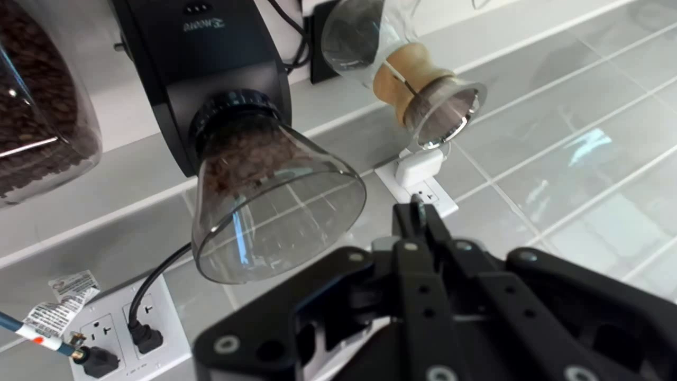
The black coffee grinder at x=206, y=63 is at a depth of 293 millimeters.
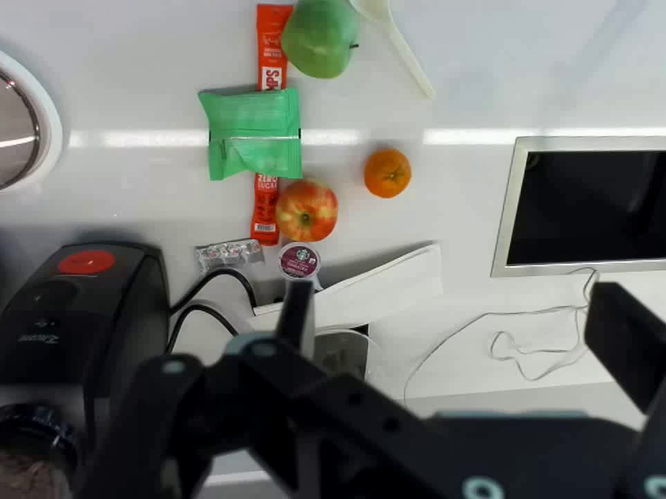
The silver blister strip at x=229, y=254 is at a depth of 600 millimeters.
